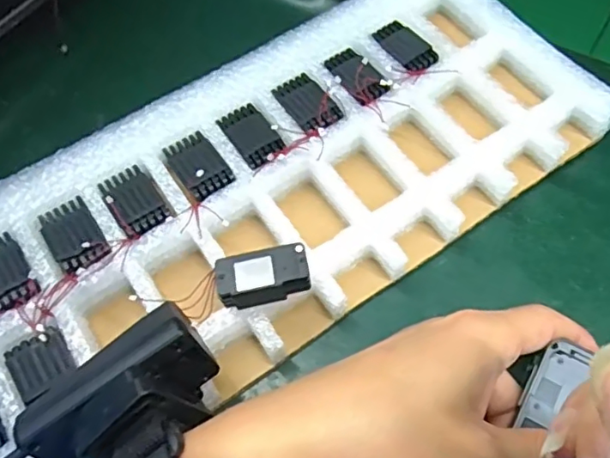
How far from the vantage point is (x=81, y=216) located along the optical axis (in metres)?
0.287

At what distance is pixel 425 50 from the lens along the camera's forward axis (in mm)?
324

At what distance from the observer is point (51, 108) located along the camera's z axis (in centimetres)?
40.6

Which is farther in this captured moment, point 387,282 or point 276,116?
point 276,116

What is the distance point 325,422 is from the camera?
0.182 m

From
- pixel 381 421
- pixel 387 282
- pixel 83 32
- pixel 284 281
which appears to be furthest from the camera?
pixel 83 32

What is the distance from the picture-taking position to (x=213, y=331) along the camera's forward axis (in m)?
0.252

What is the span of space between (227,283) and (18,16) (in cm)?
24.3

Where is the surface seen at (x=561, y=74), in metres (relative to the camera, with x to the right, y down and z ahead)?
(0.140, -0.084, 0.299)

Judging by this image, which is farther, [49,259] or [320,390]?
[49,259]

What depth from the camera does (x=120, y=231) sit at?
0.923 feet

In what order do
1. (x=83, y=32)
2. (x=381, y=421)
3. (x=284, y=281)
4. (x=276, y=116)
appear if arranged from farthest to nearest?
(x=83, y=32) → (x=276, y=116) → (x=284, y=281) → (x=381, y=421)

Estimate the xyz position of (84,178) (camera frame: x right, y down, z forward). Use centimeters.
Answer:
(-11.2, -2.6, 29.8)

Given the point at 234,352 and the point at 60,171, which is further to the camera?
the point at 60,171

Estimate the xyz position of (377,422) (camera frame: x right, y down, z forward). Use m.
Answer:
(0.024, 0.062, 0.180)

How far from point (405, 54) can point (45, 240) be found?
0.214 metres

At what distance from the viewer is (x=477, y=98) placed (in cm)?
31.1

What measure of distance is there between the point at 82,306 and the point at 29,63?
0.195 metres

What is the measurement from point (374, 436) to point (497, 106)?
0.654 feet

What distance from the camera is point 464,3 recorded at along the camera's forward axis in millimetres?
335

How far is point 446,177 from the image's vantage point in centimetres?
28.2

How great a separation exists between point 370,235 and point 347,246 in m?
0.012

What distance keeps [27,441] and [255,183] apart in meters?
0.146
